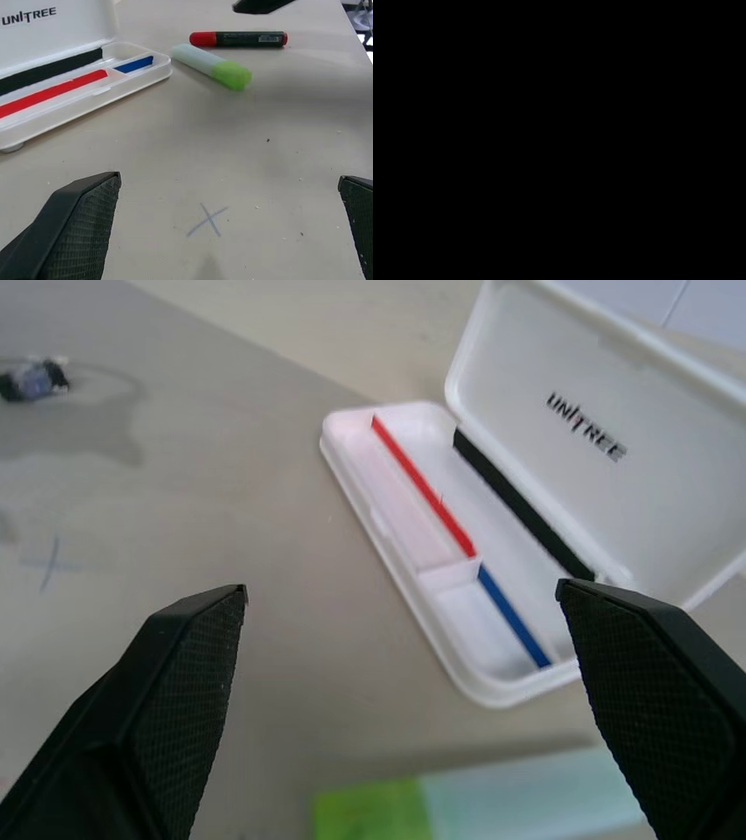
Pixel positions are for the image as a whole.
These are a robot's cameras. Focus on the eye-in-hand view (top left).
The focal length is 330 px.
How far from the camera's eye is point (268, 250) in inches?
6.86

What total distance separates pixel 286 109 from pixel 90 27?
0.743ft

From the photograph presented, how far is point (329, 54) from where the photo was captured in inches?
16.73

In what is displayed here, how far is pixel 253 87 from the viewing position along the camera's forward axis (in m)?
0.334

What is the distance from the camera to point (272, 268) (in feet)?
0.541

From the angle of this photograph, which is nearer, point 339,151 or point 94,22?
point 339,151

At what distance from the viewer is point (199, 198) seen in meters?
0.207

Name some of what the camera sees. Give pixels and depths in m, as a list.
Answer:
- red marker [238, 39]: 0.435 m
- green marker [213, 65]: 0.347 m

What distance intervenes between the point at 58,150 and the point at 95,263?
18.7cm

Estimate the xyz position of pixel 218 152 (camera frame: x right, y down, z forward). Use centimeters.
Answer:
(2.4, 1.0, 24.4)

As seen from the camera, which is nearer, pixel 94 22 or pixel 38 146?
pixel 38 146

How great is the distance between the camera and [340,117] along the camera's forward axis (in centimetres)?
28.9

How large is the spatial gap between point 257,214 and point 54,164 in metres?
0.146

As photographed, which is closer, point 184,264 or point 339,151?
point 184,264

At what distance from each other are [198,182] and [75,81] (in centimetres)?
19.4

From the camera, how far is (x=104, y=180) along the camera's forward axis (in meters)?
0.091

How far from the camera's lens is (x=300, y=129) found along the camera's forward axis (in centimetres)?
27.0

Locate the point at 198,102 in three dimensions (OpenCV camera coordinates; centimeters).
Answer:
(1.1, -3.5, 31.0)
